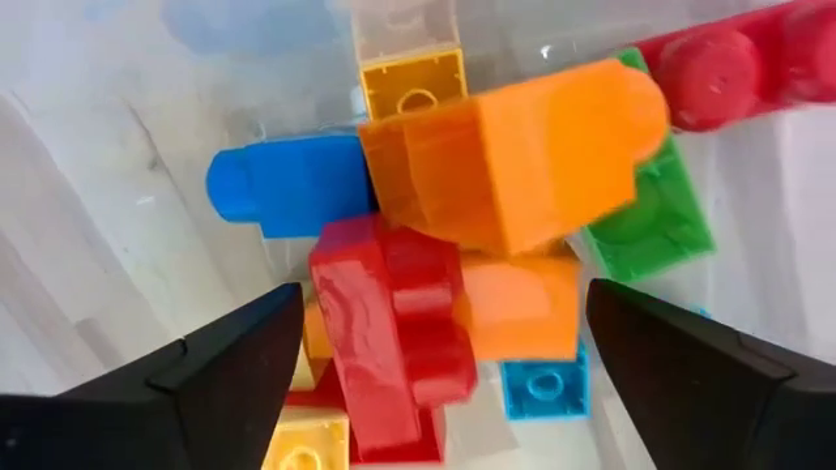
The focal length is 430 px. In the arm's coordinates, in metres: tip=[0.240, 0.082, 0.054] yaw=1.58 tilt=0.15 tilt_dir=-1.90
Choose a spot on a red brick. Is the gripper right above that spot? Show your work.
Red brick: at (385, 325)
Spot straight below the gripper: (458, 295)
Error right in the picture ≈ -0.018 m
Error up in the picture ≈ -0.007 m
Picture right, in the arm's axes = (cos(yaw), sin(yaw)) = (cos(1.58), sin(1.58)) = (-0.009, 1.000)
Picture up, in the arm's axes = (-sin(yaw), cos(yaw)) = (-1.000, -0.009)
Move = error right × picture right + error up × picture up = -0.018 × (-0.009, 1.000) + (-0.007) × (-1.000, -0.009) = (0.007, -0.018) m
New position = tip + move = (0.240, 0.082) + (0.007, -0.018) = (0.247, 0.064) m
Distance to move = √(0.007² + (-0.018)²) = 0.019 m
Lined up (within 0.02 m)? 0.019 < 0.02, so yes
